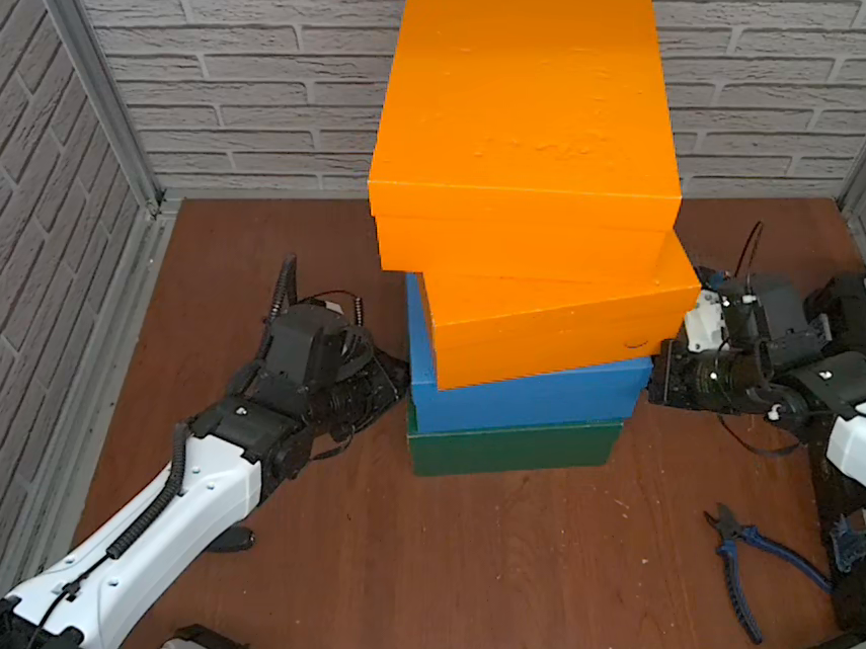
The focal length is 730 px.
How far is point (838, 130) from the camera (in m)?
1.172
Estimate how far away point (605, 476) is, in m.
0.931
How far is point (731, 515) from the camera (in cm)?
88.9
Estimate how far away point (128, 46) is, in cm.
104.8
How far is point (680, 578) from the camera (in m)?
0.849
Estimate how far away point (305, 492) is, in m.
0.912
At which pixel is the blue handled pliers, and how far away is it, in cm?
(731, 532), 87.2 cm
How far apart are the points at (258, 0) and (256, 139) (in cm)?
24.9
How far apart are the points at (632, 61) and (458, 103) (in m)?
0.176
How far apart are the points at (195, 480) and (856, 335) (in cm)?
74.3
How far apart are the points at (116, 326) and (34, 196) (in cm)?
24.5
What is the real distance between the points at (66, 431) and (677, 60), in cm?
101.5
